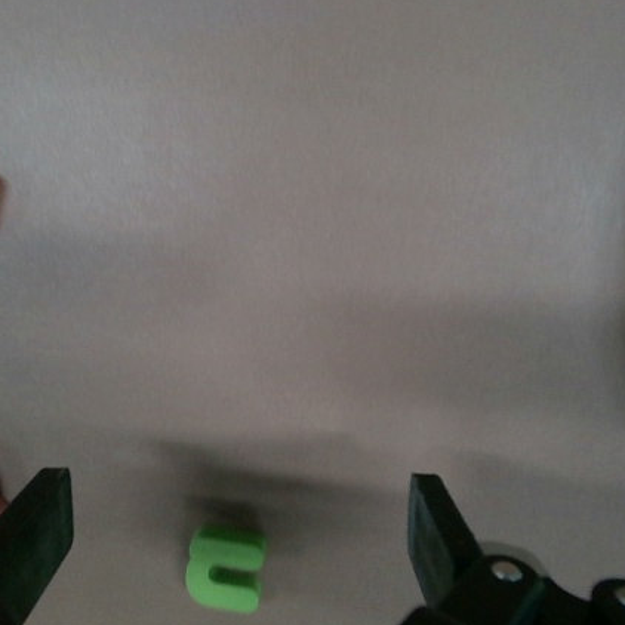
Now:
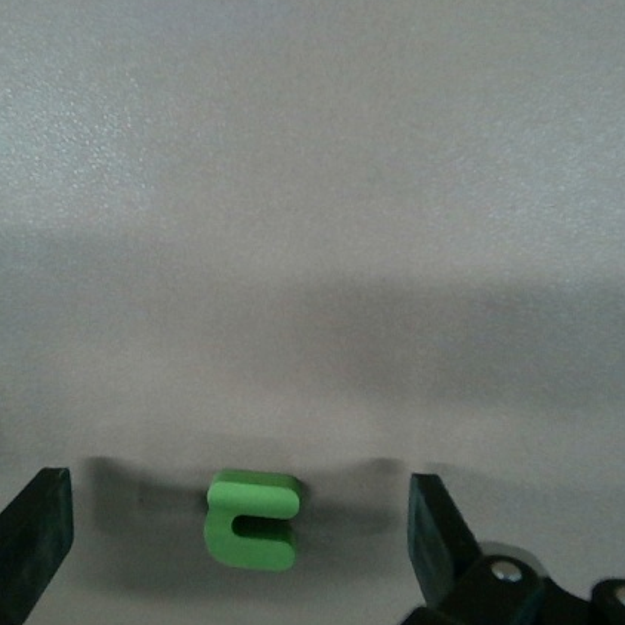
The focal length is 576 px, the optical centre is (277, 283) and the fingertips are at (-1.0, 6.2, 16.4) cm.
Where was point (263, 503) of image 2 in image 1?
[234, 556]
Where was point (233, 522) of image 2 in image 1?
[209, 571]
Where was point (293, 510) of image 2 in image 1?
[259, 562]
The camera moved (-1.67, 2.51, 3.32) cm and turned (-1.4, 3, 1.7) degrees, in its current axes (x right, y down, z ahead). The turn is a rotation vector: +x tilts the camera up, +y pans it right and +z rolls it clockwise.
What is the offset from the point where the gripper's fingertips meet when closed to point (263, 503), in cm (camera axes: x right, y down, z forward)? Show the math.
Same point in image 1: (234, 556)
Lens distortion: small
Corrected for the turn = (234, 556) rotated by (1.4, -3, -1.7) degrees = (212, 542)
Parallax in x = 212 - 263 = -51 px
Pixels from centre = 212 - 277 = -65 px
Depth = (focal length * move right - pixels from centre * move ahead) / parallax = (576 * (-1.67) - (-65) * 3.32) / (-51) = (-961.92 - (-215.8)) / (-51) = -746.12 / (-51) = 14.6 cm
Right of the camera = (x - centre x) * depth / focal length = (263 - 277) * 14.6 / 576 = -0.4 cm
Down from the camera = (y - centre y) * depth / focal length = (503 - 283) * 14.6 / 576 = 5.6 cm
Offset = (right, down, depth) - fingertips = (-0.4, 5.6, 14.6) - (-1.0, 6.2, 16.4) = (0.6, -0.6, -1.8) cm
Is that point where the fingertips would close? yes
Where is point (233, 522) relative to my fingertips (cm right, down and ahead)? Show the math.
Same point in image 1: (209, 571)
Lens distortion: small
Corrected for the turn = (209, 571) rotated by (1.4, -3, -1.7) degrees = (188, 558)
Parallax in x = 188 - 233 = -45 px
Pixels from centre = 188 - 277 = -89 px
Depth = (focal length * move right - pixels from centre * move ahead) / parallax = (576 * (-1.67) - (-89) * 3.32) / (-45) = (-961.92 - (-295.48)) / (-45) = -666.44 / (-45) = 14.8 cm
Right of the camera = (x - centre x) * depth / focal length = (233 - 277) * 14.8 / 576 = -1.1 cm
Down from the camera = (y - centre y) * depth / focal length = (522 - 283) * 14.8 / 576 = 6.1 cm
Offset = (right, down, depth) - fingertips = (-1.1, 6.1, 14.8) - (-1.0, 6.2, 16.4) = (-0.1, -0.1, -1.6) cm
Is that point where the fingertips would close? yes
